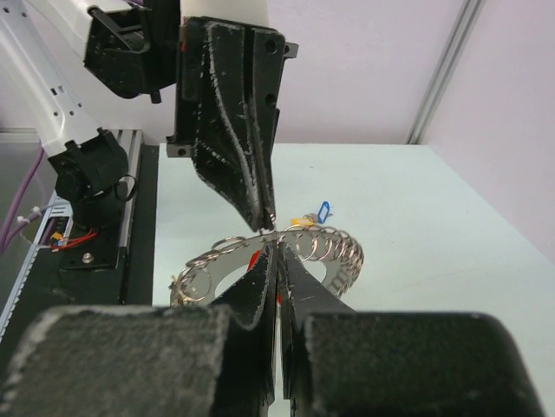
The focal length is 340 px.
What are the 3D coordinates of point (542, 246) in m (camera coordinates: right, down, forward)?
(0.500, 0.069, 0.641)

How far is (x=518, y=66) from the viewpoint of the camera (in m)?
0.670

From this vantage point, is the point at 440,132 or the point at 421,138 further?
the point at 421,138

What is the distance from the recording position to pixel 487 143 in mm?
744

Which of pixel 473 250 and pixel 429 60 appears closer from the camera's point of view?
pixel 473 250

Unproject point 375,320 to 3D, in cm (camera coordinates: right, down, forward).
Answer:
(0.9, 1.1, 3.4)

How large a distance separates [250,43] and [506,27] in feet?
2.390

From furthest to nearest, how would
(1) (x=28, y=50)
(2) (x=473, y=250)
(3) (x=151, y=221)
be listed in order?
(2) (x=473, y=250) → (3) (x=151, y=221) → (1) (x=28, y=50)

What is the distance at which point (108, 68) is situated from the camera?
12.00 inches

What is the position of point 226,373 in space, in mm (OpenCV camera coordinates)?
(-6, 18, 38)

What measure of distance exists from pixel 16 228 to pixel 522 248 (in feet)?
2.855

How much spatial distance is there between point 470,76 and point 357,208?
0.433m

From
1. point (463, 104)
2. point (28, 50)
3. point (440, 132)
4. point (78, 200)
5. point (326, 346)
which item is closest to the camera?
point (326, 346)

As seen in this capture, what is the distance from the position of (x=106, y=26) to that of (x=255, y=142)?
194 millimetres

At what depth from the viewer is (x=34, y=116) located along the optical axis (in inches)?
16.23

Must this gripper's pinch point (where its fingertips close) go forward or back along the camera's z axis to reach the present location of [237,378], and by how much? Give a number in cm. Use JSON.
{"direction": "back", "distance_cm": 10.1}

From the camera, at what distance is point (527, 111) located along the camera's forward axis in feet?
2.153

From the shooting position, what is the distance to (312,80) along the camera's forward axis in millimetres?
791

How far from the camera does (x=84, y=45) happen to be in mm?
305

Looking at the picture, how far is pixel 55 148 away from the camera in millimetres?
423

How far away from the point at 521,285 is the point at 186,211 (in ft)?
1.941

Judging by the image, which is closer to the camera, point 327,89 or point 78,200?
point 78,200

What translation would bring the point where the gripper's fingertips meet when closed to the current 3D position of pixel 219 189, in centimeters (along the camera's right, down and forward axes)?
(-4.1, -3.1, 8.3)

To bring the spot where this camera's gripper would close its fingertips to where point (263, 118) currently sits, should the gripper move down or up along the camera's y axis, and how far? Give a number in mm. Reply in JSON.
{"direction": "up", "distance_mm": 76}

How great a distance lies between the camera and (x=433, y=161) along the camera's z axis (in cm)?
86.2

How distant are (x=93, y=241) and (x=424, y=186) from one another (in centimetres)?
66.7

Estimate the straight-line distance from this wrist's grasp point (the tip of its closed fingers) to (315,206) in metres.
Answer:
0.511
